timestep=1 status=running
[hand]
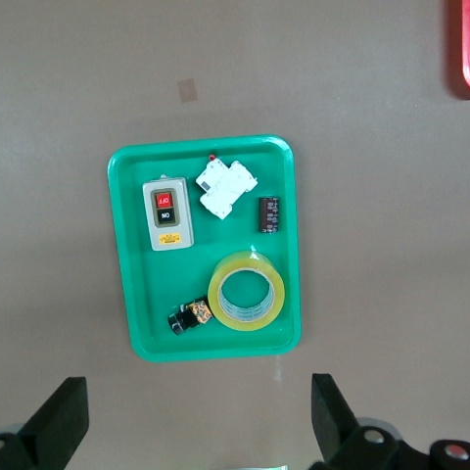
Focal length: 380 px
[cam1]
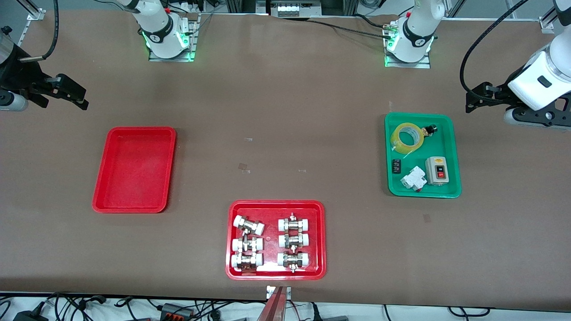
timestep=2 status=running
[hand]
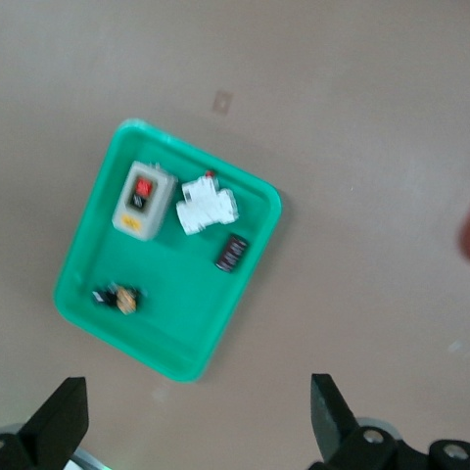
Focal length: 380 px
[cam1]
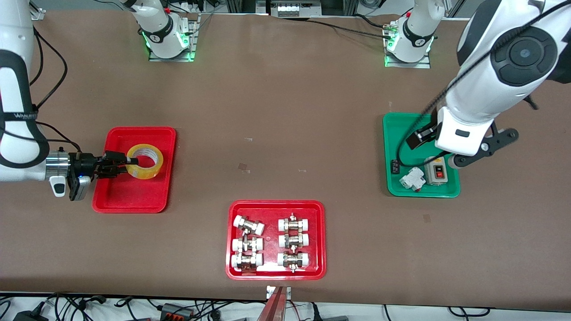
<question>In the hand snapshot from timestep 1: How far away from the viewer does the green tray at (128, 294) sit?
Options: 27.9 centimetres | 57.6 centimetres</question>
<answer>57.6 centimetres</answer>
